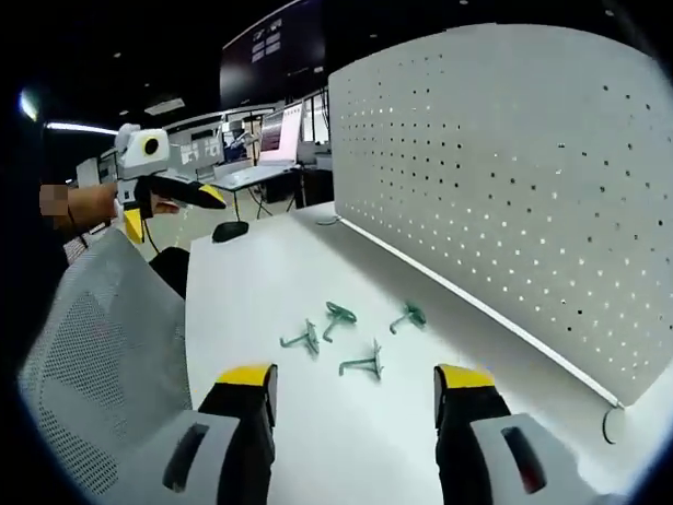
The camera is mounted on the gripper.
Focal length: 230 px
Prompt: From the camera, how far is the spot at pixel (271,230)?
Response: Close to 56.4 cm.

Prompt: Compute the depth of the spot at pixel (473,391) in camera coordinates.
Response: Roughly 6.9 cm.

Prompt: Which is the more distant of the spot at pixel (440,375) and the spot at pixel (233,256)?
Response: The spot at pixel (233,256), by depth.

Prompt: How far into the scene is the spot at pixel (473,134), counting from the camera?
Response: 21.0 cm or so.

